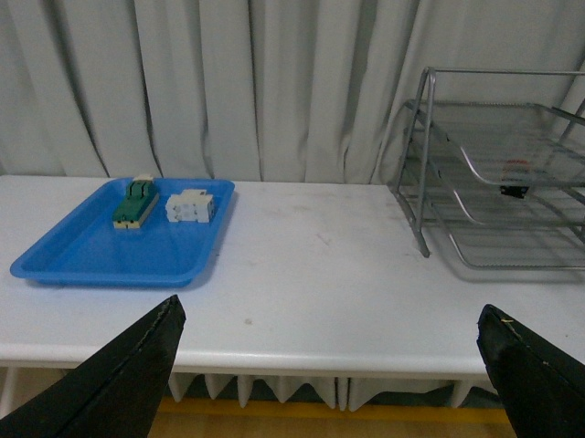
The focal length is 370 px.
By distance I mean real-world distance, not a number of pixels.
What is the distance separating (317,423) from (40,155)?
3.322 ft

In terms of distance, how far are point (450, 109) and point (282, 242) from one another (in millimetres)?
385

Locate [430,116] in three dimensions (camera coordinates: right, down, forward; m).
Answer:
(0.212, -0.166, 0.555)

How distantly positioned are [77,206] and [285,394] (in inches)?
21.32

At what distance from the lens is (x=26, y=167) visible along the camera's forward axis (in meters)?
0.813

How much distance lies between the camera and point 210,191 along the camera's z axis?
0.738 metres

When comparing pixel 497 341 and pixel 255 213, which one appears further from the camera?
pixel 255 213

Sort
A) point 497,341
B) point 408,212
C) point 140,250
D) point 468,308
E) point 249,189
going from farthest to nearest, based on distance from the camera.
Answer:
point 249,189 > point 408,212 > point 140,250 > point 468,308 > point 497,341

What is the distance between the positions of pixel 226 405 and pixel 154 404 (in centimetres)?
119.8

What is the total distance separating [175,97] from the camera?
0.692 m

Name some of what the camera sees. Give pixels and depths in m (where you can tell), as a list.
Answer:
- button [514,190]
- rack [425,201]: 0.657 m
- tray [90,256]: 0.563 m

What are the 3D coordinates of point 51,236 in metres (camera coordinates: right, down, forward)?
(-0.374, 0.019, 0.562)

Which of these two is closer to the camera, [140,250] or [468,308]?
[468,308]

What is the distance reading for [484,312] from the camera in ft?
0.325

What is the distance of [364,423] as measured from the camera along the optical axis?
106.6cm

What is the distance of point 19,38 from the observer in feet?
2.101

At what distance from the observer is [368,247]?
595 mm

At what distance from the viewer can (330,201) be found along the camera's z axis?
0.738 meters
